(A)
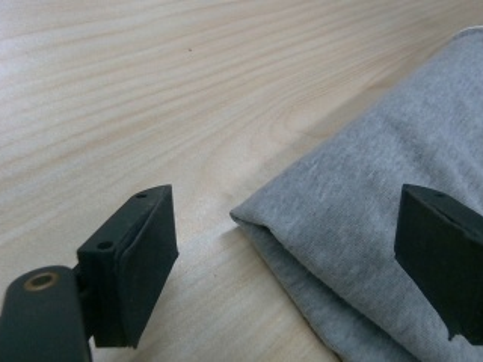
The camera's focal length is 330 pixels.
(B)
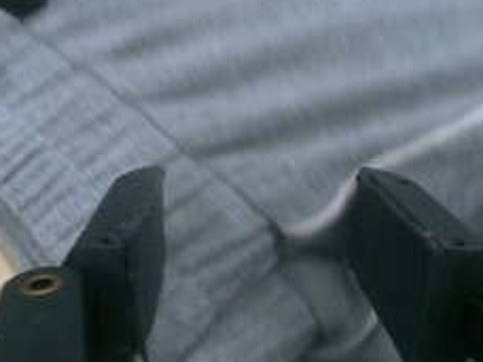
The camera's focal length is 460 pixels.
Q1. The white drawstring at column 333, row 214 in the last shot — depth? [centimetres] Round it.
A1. roughly 14 centimeters

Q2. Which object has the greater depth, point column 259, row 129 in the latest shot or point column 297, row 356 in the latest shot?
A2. point column 259, row 129 in the latest shot

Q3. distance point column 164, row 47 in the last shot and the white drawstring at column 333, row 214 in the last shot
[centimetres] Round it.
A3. roughly 11 centimeters

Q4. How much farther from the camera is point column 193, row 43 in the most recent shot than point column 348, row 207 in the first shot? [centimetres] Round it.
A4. 7 centimeters

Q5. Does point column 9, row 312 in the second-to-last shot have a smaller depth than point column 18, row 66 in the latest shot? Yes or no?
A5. yes

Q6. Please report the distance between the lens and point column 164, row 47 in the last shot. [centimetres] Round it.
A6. roughly 20 centimeters

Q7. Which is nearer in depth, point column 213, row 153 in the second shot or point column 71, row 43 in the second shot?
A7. point column 213, row 153 in the second shot

